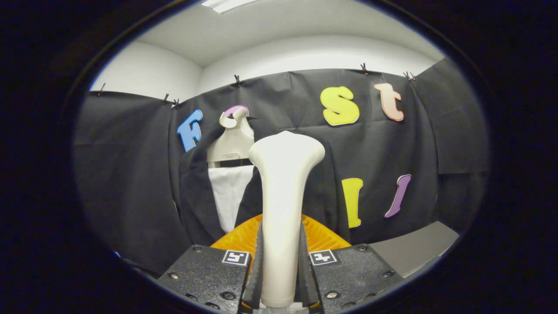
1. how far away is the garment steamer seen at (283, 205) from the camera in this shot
4.6in.
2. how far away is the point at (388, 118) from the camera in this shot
21.4in.
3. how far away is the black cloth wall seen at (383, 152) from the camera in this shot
21.9in.
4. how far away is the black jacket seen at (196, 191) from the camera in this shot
10.5in.
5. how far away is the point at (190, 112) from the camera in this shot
31.7in.
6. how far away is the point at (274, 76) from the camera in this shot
28.1in.
